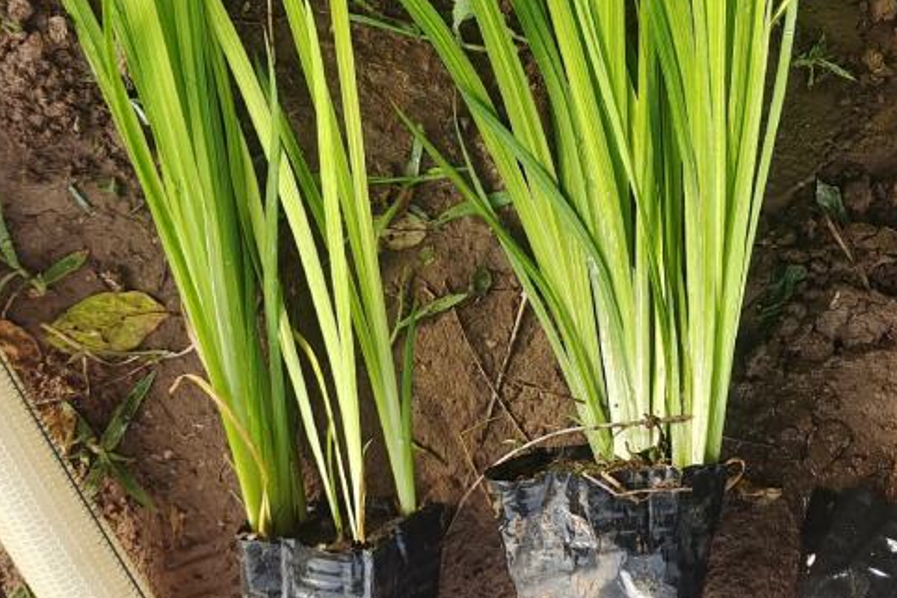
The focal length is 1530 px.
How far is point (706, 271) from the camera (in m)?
0.60
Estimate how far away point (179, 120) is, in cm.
59.1
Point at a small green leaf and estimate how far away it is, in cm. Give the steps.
Location: (107, 323)
Edge pixels: (45, 336), (166, 310)
Size in the image = sqrt((166 - 45)^2 + (336 - 310)^2) = 124 px
Real size ≈ 5.3 cm
Distance = focal length * real size / size in the image = 1530 * 5.3 / 124 = 65.4 cm
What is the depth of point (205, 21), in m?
0.61
